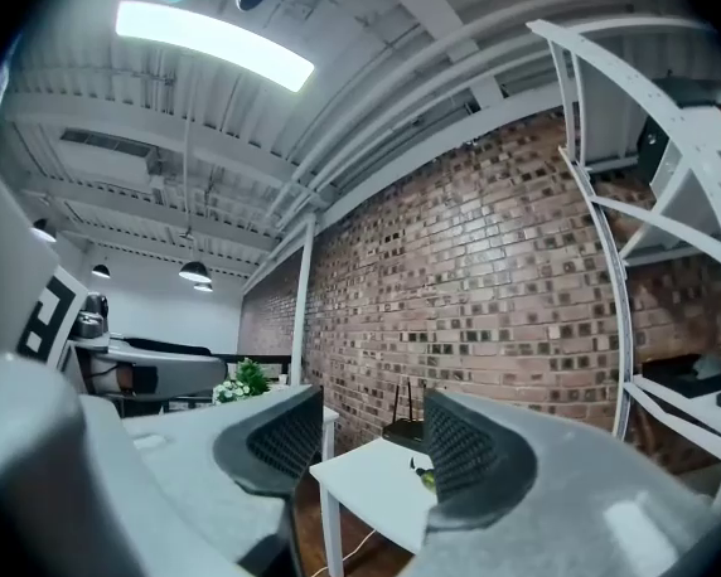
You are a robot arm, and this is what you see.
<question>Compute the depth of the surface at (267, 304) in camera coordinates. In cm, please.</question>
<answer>The camera is 323.2 cm from the surface at (267, 304).</answer>
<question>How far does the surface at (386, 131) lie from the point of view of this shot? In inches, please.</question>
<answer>Its depth is about 44.2 in.</answer>
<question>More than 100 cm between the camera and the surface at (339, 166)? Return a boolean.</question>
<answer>true</answer>
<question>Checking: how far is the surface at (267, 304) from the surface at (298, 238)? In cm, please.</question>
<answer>Around 139.6 cm.</answer>
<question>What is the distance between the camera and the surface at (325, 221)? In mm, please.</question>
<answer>The camera is 2072 mm from the surface at (325, 221).</answer>
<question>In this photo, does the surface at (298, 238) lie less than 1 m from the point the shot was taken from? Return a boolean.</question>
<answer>false</answer>
